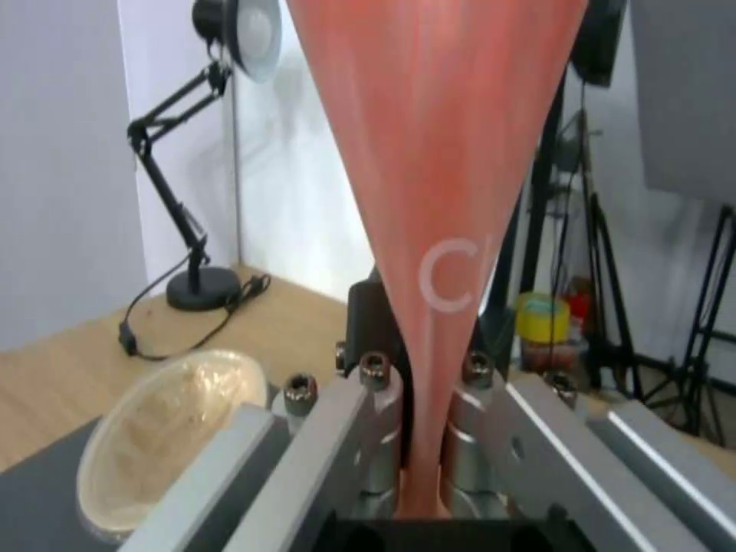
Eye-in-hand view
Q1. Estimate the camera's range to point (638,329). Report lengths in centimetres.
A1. It's about 251.4 centimetres away.

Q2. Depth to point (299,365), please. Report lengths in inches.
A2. Around 23.8 inches.

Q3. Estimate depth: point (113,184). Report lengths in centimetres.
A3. 104.9 centimetres or so.

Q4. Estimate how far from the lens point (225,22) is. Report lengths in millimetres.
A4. 565 millimetres, roughly.

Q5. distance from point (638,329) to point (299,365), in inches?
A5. 107.3 inches

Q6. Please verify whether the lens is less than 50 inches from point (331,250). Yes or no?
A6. yes

